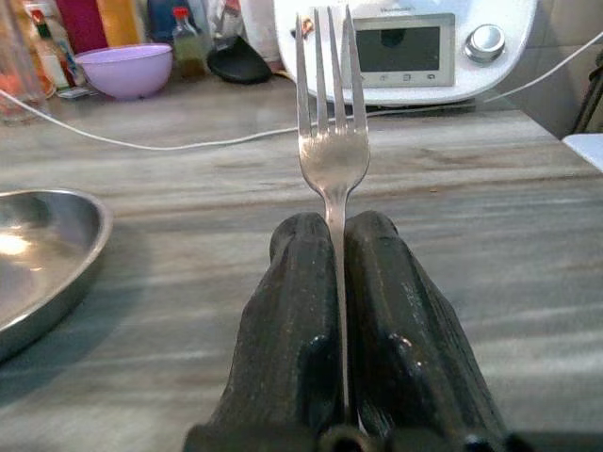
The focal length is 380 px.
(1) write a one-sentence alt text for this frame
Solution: A black two-fingered gripper holds a fork upright over a grey streaked countertop, with a metal bowl to the left and a white Thermomix behind.
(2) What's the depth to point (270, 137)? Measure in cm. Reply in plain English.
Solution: Roughly 39.2 centimeters from the viewpoint.
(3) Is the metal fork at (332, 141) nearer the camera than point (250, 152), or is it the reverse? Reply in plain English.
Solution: The metal fork at (332, 141), I think.
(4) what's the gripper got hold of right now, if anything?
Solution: A metal fork
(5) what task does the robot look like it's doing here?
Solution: Picking up or moving a fork
